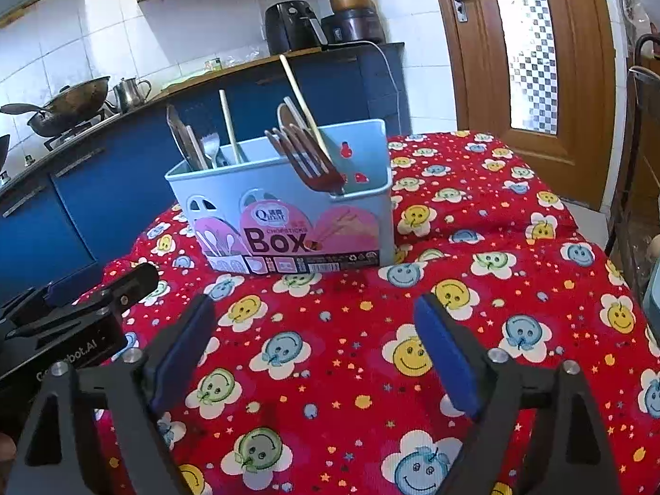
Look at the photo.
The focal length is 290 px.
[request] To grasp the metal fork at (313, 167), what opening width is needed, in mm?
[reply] I'd estimate 21 millimeters.
